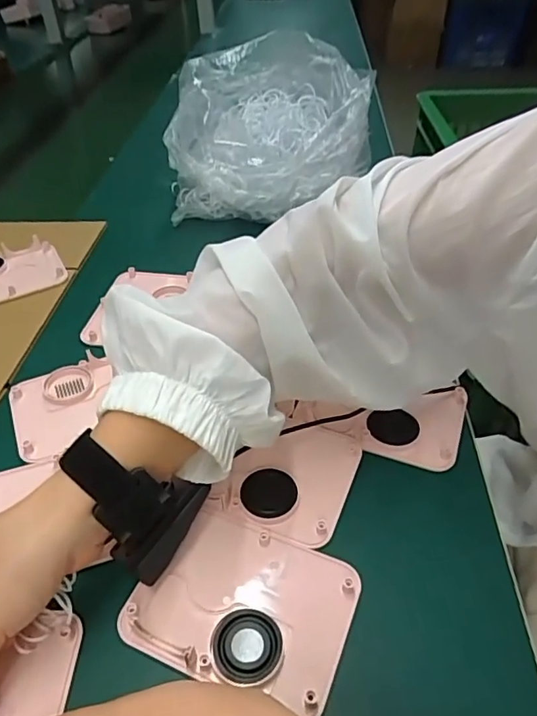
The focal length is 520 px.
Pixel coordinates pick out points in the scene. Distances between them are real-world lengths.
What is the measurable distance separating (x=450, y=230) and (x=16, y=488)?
33.3 cm

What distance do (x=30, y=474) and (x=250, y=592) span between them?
7.36 inches

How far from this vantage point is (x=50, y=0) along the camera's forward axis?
1615 millimetres

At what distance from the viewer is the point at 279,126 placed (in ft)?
2.150

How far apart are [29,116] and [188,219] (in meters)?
0.911

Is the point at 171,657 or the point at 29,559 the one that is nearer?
the point at 29,559

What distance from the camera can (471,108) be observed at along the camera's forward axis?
803mm

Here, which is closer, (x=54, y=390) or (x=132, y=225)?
(x=54, y=390)

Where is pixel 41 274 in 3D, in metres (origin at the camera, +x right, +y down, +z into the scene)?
(-0.252, -0.092, 0.575)

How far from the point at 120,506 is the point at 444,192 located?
229mm

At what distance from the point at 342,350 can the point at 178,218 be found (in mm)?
422

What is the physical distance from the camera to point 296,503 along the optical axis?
0.354 metres

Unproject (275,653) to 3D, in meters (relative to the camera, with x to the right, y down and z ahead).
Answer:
(0.004, 0.163, 0.281)

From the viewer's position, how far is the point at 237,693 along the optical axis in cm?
21.6

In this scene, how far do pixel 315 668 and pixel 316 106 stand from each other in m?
0.626

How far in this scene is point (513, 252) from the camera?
0.857ft

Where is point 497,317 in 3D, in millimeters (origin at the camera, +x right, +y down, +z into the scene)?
(125, -22, 294)

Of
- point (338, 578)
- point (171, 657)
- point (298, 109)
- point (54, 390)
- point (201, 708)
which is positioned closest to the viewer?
point (201, 708)

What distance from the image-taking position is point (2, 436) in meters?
0.405

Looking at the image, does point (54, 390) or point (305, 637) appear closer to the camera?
point (305, 637)

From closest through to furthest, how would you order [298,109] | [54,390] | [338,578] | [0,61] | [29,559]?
[29,559], [338,578], [54,390], [298,109], [0,61]

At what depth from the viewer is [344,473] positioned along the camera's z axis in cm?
38.1

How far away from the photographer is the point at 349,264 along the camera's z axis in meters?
0.292
